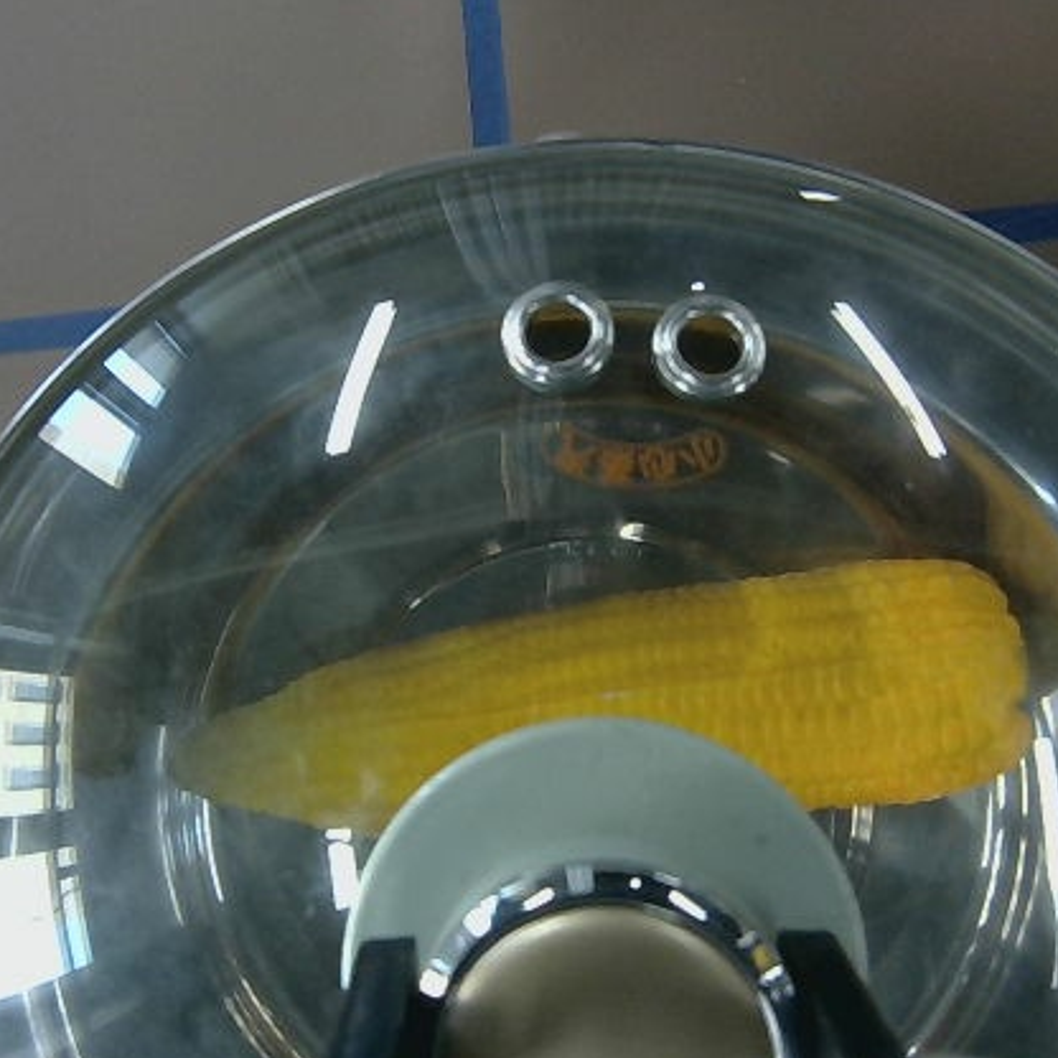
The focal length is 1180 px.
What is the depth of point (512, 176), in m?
0.193
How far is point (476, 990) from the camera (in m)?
0.137
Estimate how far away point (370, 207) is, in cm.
19.3
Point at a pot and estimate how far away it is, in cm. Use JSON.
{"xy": [497, 385], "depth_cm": 23.6}
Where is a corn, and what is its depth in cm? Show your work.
Pixel: (865, 680)
Endpoints: (199, 731), (1023, 672)
Apparent size = √((1023 − 199)² + (731 − 672)²) = 826 px
Actual size ≈ 16.9 cm
Distance from the camera = focal length × actual size / apparent size = 1180 × 16.9 / 826 = 24.1 cm
